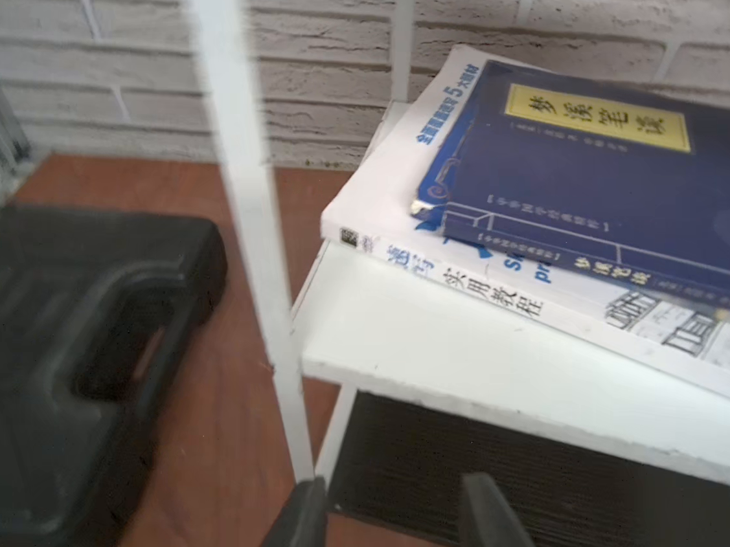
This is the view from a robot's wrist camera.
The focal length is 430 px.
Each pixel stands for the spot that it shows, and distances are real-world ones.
**Question:** dist pixel 604,505 to pixel 480,401? Tell me briefly.
**Answer:** The distance from pixel 604,505 to pixel 480,401 is 21 centimetres.

**Question:** From the camera's point of view, is pixel 496,324 or pixel 581,109 farther away? Answer in a sentence.
**Answer:** Between pixel 496,324 and pixel 581,109, the one that lies farther from the camera is pixel 581,109.

**Question:** Of pixel 513,212 and pixel 604,505, which sits deeper in the scene? Answer in a sentence.
**Answer:** Looking at pixel 513,212 and pixel 604,505, the one further back is pixel 604,505.

